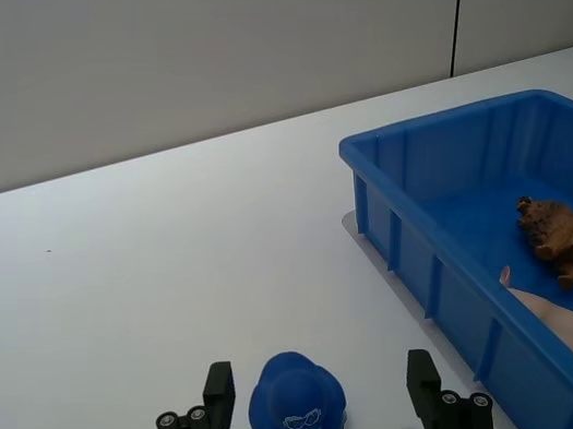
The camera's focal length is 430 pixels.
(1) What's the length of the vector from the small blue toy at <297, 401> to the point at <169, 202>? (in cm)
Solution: 25.8
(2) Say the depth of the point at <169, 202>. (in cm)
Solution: 39.1
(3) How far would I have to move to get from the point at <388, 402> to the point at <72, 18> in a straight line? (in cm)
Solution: 42.3
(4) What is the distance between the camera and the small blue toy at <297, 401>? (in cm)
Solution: 17.5
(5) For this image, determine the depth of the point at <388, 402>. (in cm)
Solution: 22.1
